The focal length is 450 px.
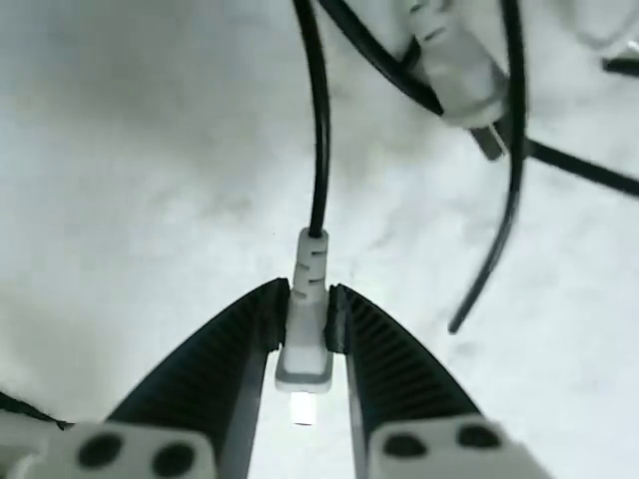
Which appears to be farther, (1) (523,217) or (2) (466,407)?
(1) (523,217)

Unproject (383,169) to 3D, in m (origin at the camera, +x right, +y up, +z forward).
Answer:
(0.022, 0.021, 0.144)

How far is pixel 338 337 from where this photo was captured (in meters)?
0.121

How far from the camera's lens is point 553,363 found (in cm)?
18.1

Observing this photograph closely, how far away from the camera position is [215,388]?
0.300 ft

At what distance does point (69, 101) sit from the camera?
14.3 cm

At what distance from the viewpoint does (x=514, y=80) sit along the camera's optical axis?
0.118 m

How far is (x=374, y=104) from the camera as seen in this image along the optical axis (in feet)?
0.440

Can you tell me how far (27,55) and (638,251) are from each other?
20.4 centimetres

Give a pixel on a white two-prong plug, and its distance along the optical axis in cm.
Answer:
(305, 333), 12.5 cm

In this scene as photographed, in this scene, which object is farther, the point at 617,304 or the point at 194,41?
the point at 617,304

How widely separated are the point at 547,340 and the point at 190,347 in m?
0.138

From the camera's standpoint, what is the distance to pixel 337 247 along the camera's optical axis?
162 mm

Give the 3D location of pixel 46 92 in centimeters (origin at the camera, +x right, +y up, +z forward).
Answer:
(-8.3, 4.4, 14.2)

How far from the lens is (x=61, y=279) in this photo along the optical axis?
182mm

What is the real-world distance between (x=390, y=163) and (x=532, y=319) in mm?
84

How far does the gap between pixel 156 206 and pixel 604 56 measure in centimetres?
14.4

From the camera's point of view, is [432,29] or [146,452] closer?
[146,452]
